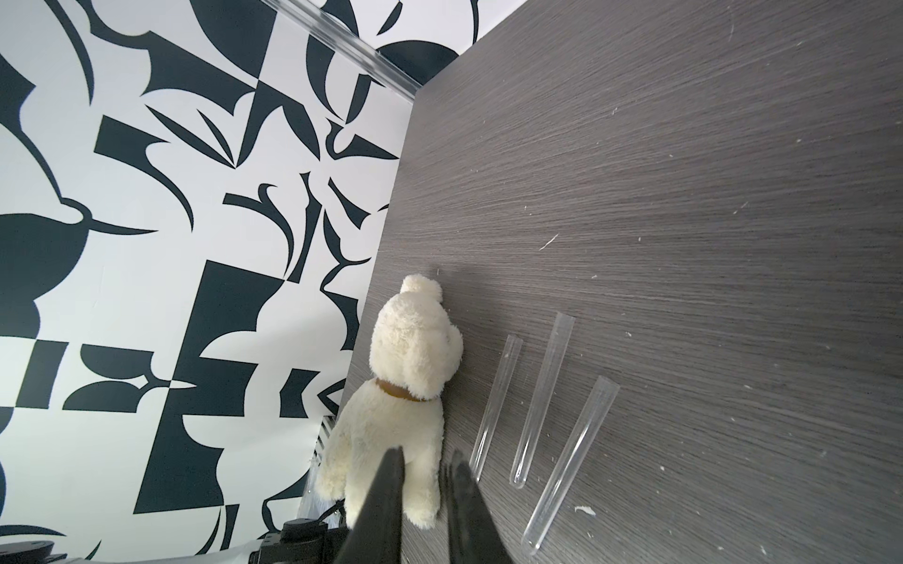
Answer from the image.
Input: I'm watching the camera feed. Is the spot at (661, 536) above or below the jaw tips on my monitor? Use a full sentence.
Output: In the photo, the spot at (661, 536) is below the jaw tips.
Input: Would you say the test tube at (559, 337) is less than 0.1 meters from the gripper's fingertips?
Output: Nope
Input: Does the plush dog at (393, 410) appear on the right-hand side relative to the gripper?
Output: Nope
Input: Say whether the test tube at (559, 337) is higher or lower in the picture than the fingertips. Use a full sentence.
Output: The test tube at (559, 337) is higher in the picture.
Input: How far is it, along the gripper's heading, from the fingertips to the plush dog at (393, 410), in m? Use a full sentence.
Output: The forward offset of the plush dog at (393, 410) from the gripper's fingertips along the approach axis is 0.18 meters.
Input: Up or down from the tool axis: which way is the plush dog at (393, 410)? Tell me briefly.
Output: Move the gripper down.
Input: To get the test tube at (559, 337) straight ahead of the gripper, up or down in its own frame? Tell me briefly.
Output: Move down.
